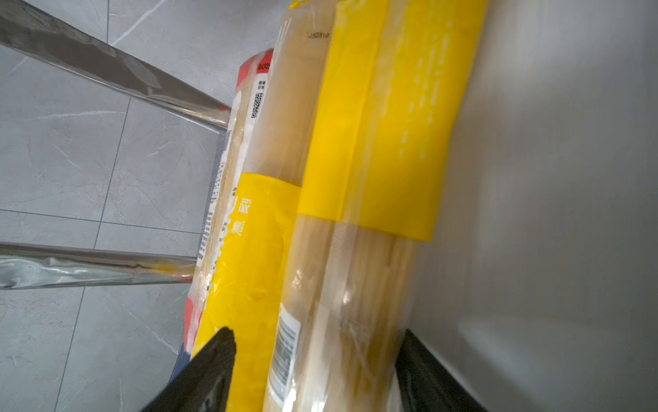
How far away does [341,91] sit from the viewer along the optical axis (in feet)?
0.29

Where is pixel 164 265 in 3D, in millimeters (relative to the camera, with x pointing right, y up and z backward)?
(-145, -54, -223)

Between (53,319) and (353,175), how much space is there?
0.67 meters

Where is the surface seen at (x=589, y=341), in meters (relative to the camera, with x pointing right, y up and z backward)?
(0.082, -0.038, -0.069)

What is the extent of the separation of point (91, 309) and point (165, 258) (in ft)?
1.43

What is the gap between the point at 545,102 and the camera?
78mm

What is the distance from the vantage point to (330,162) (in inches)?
3.50

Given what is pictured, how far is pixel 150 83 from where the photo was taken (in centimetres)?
21.4

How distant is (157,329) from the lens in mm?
558

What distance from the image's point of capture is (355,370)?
77 millimetres

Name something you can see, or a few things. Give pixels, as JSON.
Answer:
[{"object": "lower-board bag", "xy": [355, 285]}]

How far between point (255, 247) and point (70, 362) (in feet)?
2.02

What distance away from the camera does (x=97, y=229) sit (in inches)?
19.05

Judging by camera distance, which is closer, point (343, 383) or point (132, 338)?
point (343, 383)

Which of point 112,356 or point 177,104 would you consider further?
point 112,356

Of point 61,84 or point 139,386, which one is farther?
point 139,386

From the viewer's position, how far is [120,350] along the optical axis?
51.3 cm

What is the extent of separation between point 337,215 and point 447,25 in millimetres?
70
